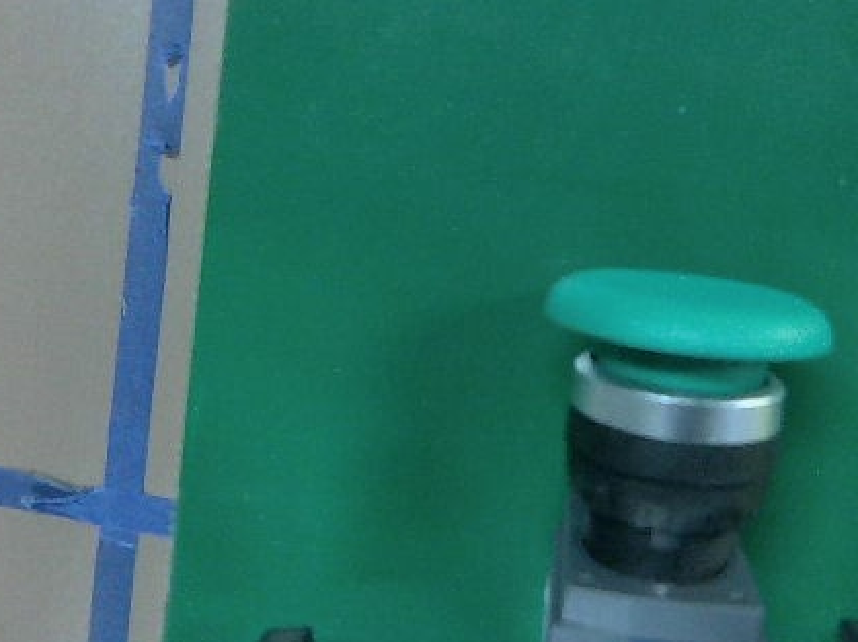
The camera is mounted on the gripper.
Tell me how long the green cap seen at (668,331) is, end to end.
around 1.7 inches
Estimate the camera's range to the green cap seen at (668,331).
Estimated at 5.2 inches.
